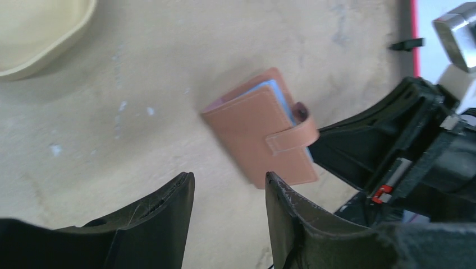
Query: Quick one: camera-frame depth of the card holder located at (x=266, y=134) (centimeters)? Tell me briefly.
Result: The depth is 21.2 cm.
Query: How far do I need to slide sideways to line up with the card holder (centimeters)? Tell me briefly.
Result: Close to 3.0 cm right.
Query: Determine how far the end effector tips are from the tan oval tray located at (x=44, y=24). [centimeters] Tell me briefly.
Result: The tan oval tray is 15.5 cm away.
